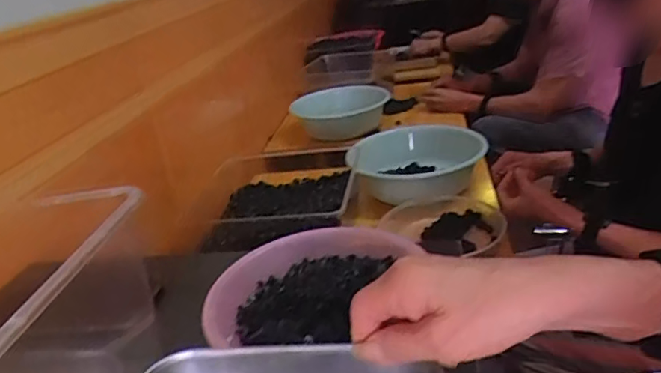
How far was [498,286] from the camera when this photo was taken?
30.3 centimetres

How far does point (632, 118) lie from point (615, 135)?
0.059 m

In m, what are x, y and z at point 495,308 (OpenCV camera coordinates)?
(0.091, 0.067, 0.299)

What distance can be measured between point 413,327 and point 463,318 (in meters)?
0.034

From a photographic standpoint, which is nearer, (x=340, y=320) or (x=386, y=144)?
(x=340, y=320)

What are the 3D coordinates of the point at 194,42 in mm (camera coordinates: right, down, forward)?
(-399, -423, 1589)

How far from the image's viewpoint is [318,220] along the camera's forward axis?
914 millimetres

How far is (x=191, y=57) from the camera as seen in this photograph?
5.424ft

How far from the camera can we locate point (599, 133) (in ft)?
5.548

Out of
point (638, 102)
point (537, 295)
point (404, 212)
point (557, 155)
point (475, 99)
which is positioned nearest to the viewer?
point (537, 295)

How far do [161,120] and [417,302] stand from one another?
5.820ft

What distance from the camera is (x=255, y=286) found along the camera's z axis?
1.653 ft

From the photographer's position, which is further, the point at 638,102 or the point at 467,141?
the point at 467,141

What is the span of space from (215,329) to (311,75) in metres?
1.820

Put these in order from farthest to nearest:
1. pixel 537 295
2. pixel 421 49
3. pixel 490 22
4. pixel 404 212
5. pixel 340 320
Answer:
pixel 421 49 → pixel 490 22 → pixel 404 212 → pixel 340 320 → pixel 537 295

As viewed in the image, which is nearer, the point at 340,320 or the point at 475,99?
the point at 340,320

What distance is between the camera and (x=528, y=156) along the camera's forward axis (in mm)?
1001

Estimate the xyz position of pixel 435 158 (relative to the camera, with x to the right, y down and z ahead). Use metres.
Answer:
(0.274, -0.073, 1.410)

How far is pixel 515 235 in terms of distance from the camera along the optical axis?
54.59 inches

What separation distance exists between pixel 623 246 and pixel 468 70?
6.354ft

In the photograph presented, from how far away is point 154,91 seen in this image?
5.795ft

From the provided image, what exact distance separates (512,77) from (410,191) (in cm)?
96.2

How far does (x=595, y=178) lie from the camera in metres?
0.945
